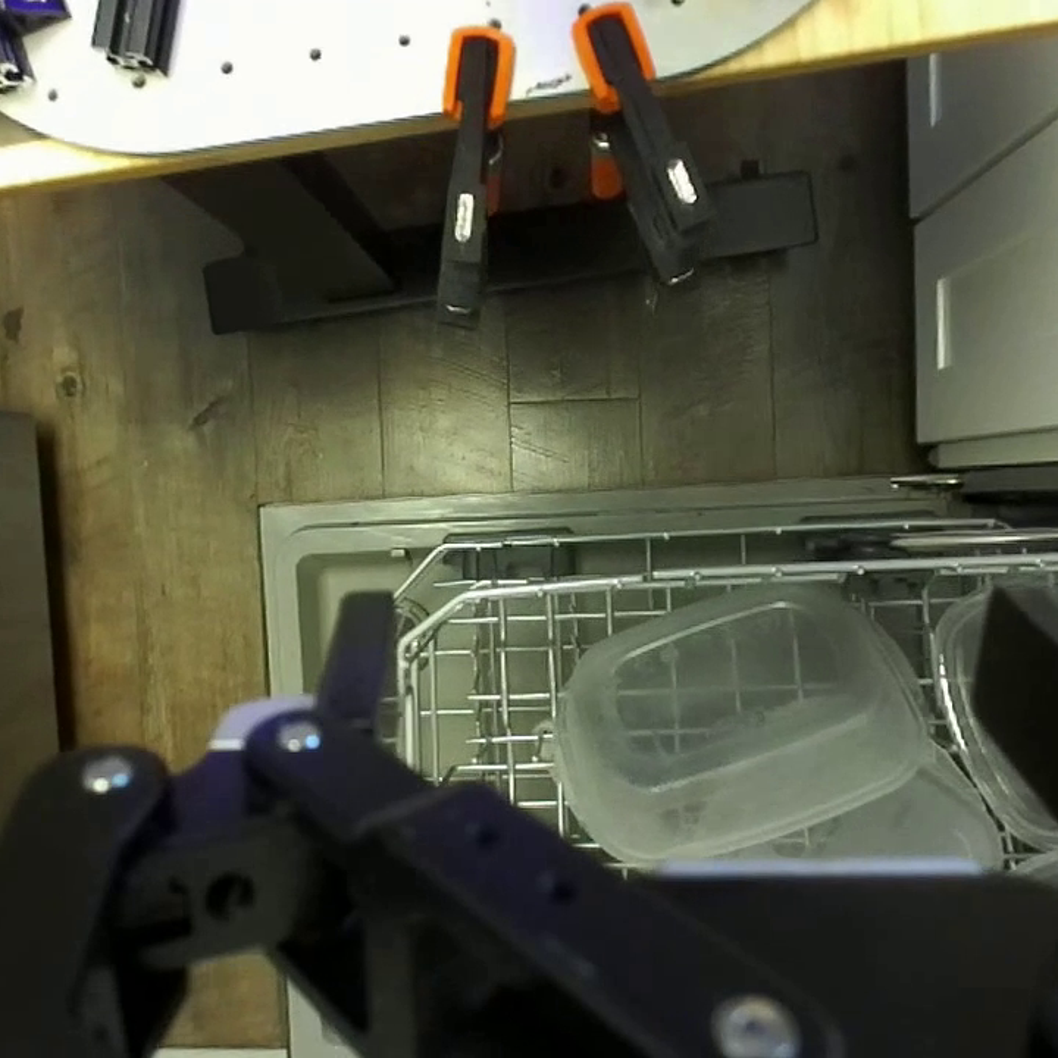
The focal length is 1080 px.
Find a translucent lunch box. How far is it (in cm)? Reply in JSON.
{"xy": [731, 735], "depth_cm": 62.4}
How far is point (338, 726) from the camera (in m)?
0.118
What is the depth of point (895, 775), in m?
0.610
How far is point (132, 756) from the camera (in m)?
0.111
